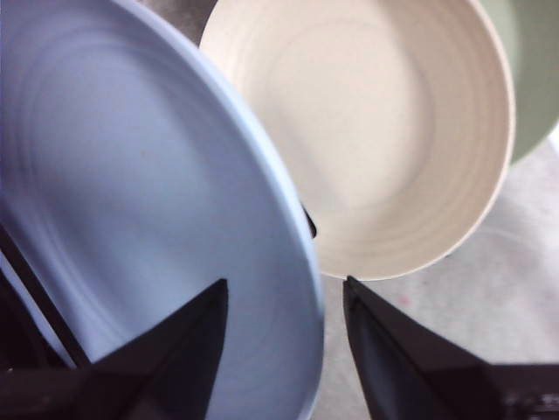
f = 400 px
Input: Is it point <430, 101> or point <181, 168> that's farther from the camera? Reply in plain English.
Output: Point <430, 101> is more distant.
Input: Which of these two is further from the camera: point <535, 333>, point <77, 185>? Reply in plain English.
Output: My answer is point <535, 333>.
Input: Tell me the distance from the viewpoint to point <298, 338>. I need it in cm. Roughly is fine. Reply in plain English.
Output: Maybe 14 cm.
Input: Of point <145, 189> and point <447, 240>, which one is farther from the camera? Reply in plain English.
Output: Point <447, 240> is farther.
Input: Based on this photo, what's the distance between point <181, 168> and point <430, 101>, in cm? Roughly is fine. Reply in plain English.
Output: Just about 15 cm.
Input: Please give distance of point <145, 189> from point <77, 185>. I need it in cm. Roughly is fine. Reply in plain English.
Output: Close to 4 cm.
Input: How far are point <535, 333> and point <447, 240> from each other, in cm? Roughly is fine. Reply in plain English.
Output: About 35 cm.
